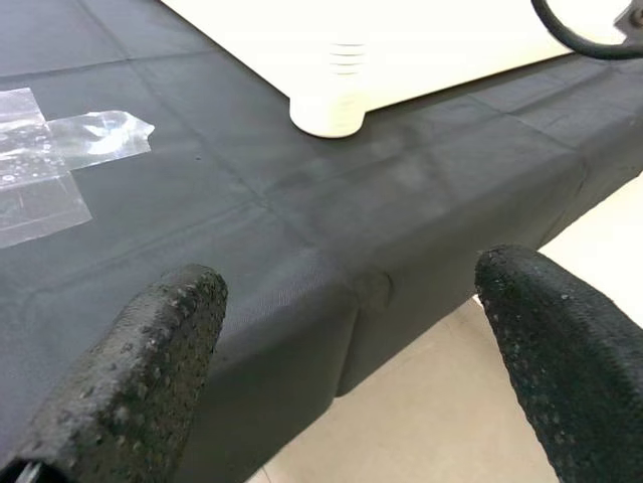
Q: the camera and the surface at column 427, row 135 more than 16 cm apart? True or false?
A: True.
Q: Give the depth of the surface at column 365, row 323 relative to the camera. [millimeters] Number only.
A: 210
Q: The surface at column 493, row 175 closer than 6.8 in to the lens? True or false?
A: False.
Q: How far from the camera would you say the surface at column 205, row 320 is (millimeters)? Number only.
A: 86
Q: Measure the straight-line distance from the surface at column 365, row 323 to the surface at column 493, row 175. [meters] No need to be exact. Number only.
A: 0.14
